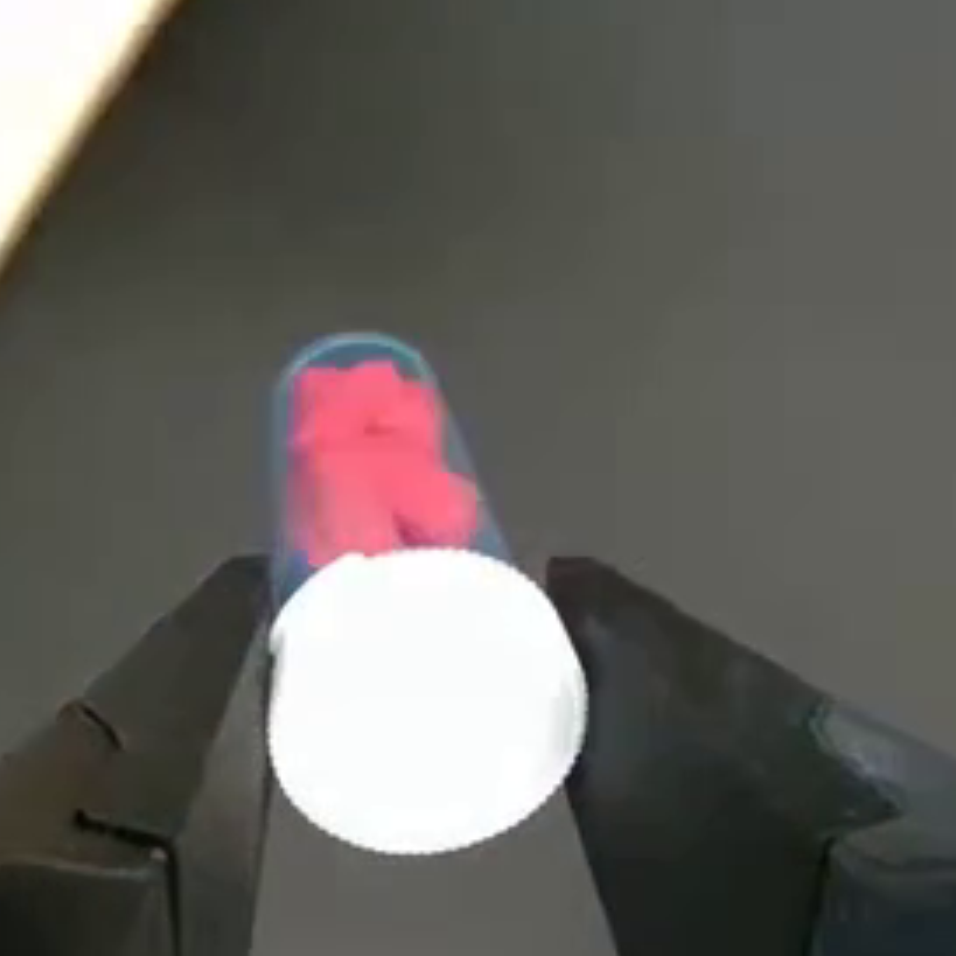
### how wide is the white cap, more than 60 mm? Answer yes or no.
no

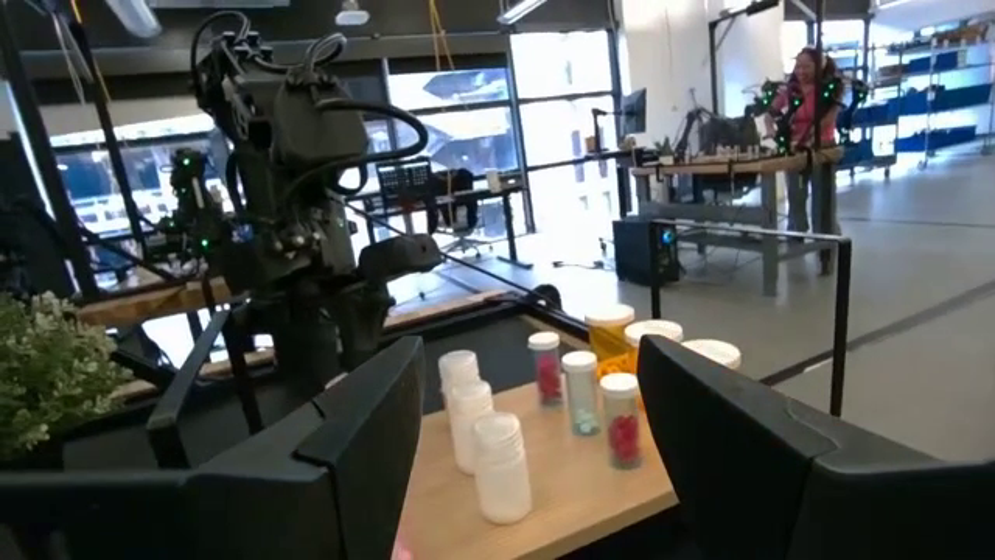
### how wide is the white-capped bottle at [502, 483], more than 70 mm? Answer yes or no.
no

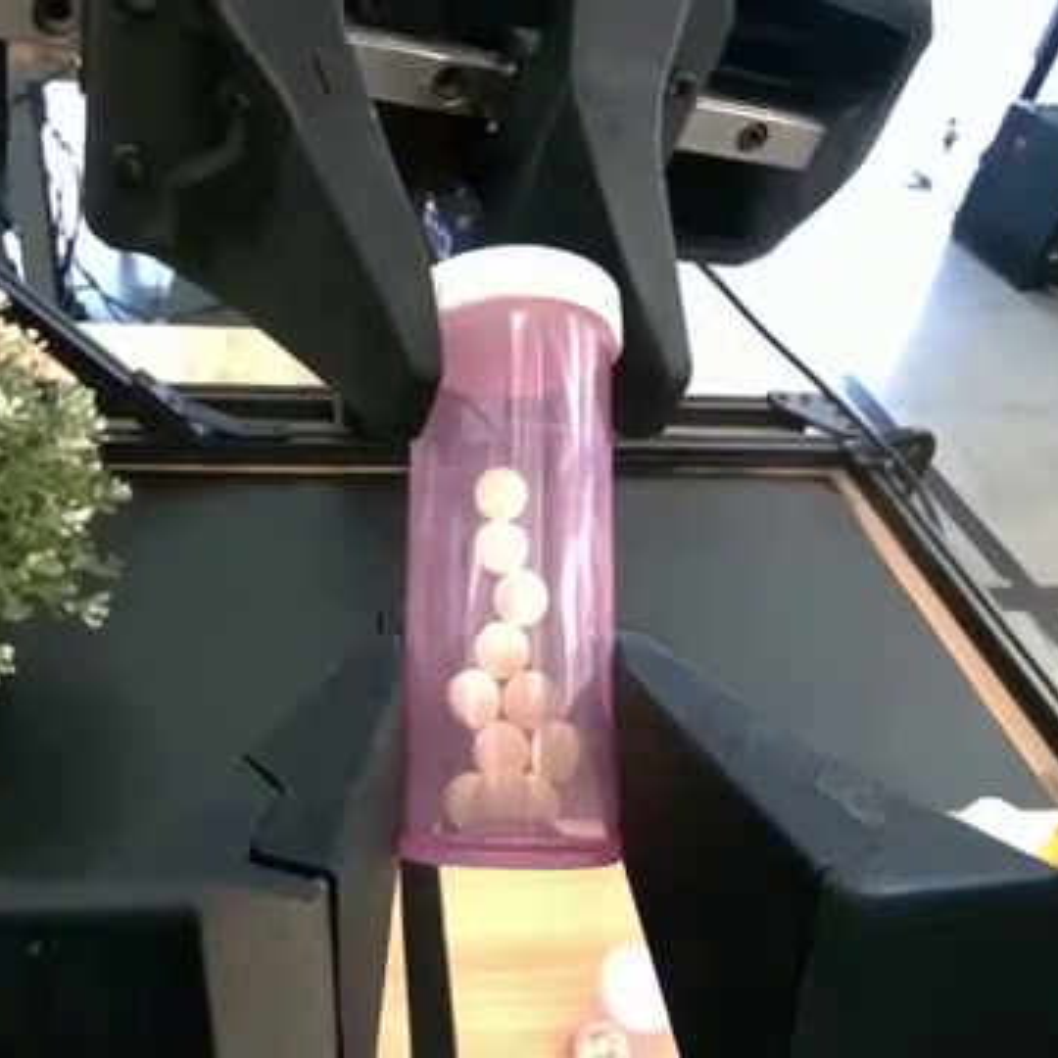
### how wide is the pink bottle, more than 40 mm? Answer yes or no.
no

